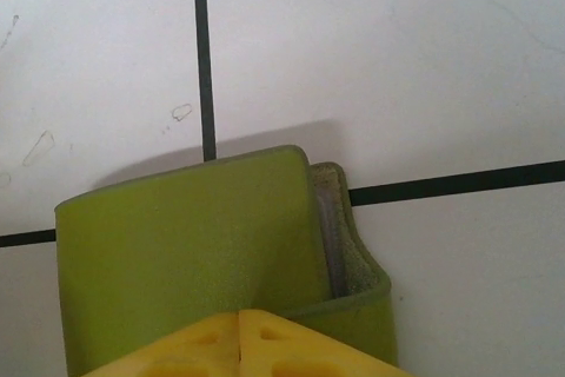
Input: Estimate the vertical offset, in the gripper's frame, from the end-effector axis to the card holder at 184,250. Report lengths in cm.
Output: up: 1.0 cm
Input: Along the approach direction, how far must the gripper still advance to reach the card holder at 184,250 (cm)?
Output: roughly 1.7 cm
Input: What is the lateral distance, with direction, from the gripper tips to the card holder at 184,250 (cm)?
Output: left: 1.2 cm
